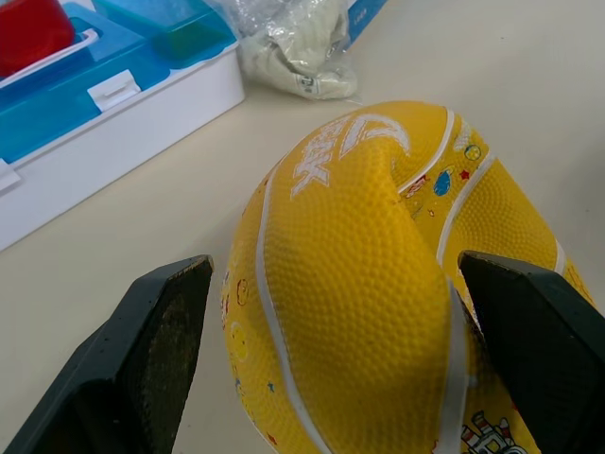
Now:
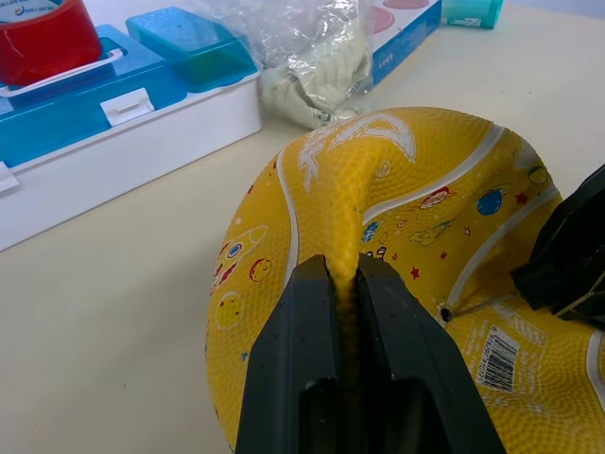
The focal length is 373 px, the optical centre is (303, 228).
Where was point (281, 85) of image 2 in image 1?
[262, 54]
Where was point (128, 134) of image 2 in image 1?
[119, 117]
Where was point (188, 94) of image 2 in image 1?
[171, 71]
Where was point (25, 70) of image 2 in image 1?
[0, 61]
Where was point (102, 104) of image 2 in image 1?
[89, 90]
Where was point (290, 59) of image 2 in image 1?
[269, 26]
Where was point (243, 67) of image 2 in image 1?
[222, 38]
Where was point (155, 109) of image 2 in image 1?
[141, 90]
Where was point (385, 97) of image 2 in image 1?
[363, 55]
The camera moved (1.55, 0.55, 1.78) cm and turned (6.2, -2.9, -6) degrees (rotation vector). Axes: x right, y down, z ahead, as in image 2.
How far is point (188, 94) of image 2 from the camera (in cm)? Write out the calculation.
Same point in image 1: (171, 71)
Lens distortion: small
Corrected for the turn = (171, 71) rotated by (-6.2, 2.9, 6) degrees = (211, 107)
Shift in x = 211 - 188 = 23 px
Pixels from centre = 211 - 303 = -92 px
Depth = (focal length * move right - pixels from centre * move ahead) / shift = (373 * 1.55 - (-92) * 1.78) / 23 = (578.15 - (-163.76)) / 23 = 741.91 / 23 = 32.3 cm
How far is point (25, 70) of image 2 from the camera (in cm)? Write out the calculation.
Same point in image 1: (0, 61)
Lens distortion: small
Corrected for the turn = (0, 61) rotated by (-6.2, 2.9, 6) degrees = (58, 85)
Shift in x = 58 - 25 = 33 px
Pixels from centre = 58 - 303 = -245 px
Depth = (focal length * move right - pixels from centre * move ahead) / shift = (373 * 1.55 - (-245) * 1.78) / 33 = (578.15 - (-436.1)) / 33 = 1014.25 / 33 = 30.7 cm
